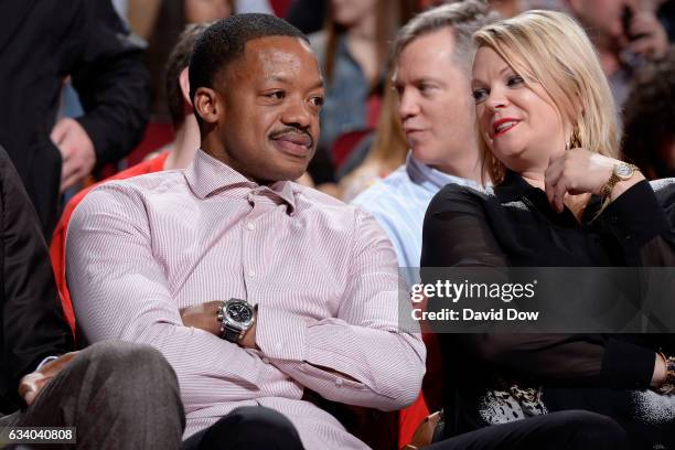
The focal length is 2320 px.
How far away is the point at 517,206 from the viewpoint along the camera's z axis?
197 inches

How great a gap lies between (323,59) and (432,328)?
4837mm

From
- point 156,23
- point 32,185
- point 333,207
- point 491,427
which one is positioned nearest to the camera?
point 491,427

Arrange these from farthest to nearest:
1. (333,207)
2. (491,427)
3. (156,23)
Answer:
(156,23), (333,207), (491,427)

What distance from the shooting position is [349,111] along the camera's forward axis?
9664mm

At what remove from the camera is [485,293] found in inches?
186

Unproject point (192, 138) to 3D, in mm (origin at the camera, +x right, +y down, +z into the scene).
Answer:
(-397, -237, 6352)

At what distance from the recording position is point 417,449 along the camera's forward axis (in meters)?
4.71

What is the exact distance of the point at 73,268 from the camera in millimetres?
4684

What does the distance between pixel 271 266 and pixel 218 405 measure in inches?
19.5

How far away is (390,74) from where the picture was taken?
299 inches

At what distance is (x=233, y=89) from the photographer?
16.7 feet

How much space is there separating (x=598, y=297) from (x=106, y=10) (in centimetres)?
262

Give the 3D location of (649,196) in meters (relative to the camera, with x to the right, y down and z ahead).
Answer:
(0.64, -0.06, 4.76)

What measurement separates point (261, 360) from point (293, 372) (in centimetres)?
8

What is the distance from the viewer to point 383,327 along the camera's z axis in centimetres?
466

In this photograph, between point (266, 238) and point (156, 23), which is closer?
point (266, 238)

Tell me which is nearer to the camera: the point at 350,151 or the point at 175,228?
the point at 175,228

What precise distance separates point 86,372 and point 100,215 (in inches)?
36.3

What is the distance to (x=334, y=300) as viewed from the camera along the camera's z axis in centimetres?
484

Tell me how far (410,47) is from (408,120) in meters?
0.25

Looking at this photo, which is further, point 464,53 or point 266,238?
point 464,53

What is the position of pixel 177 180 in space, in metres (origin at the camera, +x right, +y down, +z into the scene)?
(-0.35, -0.10, 5.08)
